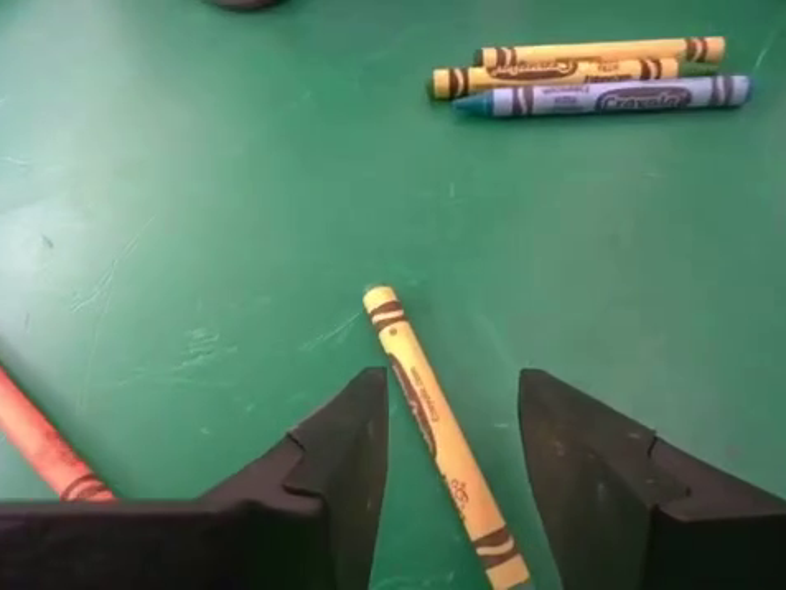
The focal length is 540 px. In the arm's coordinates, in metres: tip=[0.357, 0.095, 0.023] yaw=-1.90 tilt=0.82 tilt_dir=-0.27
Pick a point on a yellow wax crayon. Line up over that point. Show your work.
Yellow wax crayon: at (458, 81)
Where the gripper would land: (454, 417)
Offset right in the image: about 0.006 m
Offset up in the image: about 0.107 m
Image right, in the arm's axes = (cos(yaw), sin(yaw)) = (cos(-1.90), sin(-1.90)) = (-0.323, -0.946)
Image up, in the arm's axes = (-sin(yaw), cos(yaw)) = (0.946, -0.323)
Move = offset right * image right + offset up * image up = 0.006 * (-0.323, -0.946) + 0.107 * (0.946, -0.323) = (0.099, -0.040) m
New position = tip + move = (0.357, 0.095) + (0.099, -0.040) = (0.456, 0.055) m
Length of the move = sqrt(0.099^2 + (-0.040)^2) = 0.107 m
Lined up before the move (within 0.02 m)? 0.107 >= 0.02, so no
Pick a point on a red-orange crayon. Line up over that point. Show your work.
Red-orange crayon: at (30, 432)
Where the gripper would land: (454, 417)
Offset right in the image: about -0.108 m
Offset up in the image: about -0.002 m
Image right, in the arm's axes = (cos(yaw), sin(yaw)) = (cos(-1.90), sin(-1.90)) = (-0.323, -0.946)
Image up, in the arm's axes = (-sin(yaw), cos(yaw)) = (0.946, -0.323)
Move = offset right * image right + offset up * image up = -0.108 * (-0.323, -0.946) + (-0.002) * (0.946, -0.323) = (0.033, 0.103) m
New position = tip + move = (0.357, 0.095) + (0.033, 0.103) = (0.390, 0.198) m
Length of the move = sqrt(0.033^2 + 0.103^2) = 0.108 m
Lined up before the move (within 0.02 m)? 0.108 >= 0.02, so no
